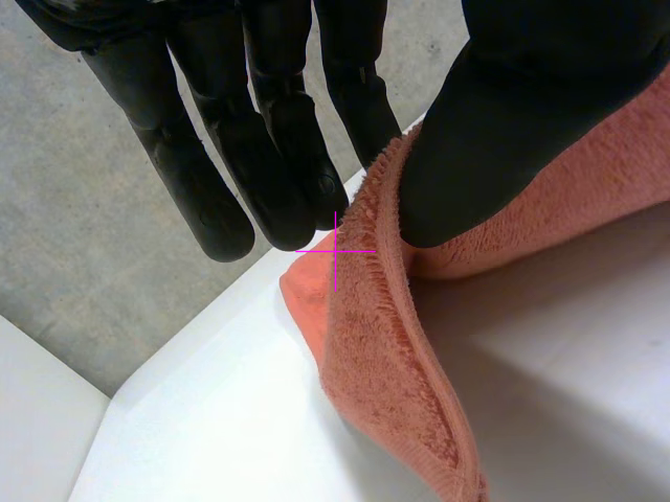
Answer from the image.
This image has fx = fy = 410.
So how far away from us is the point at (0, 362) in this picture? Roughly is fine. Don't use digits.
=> fifty-one centimetres
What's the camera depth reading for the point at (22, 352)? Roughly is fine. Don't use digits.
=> fifty-five centimetres
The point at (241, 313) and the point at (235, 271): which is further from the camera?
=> the point at (235, 271)
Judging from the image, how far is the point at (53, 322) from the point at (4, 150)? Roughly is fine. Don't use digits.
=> twenty-five centimetres
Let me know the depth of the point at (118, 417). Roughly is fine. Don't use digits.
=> fifty-three centimetres
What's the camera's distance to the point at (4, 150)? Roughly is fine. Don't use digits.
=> fifty-five centimetres
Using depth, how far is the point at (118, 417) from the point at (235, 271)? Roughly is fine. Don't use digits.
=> twenty-six centimetres
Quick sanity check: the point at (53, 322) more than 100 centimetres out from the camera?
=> nope
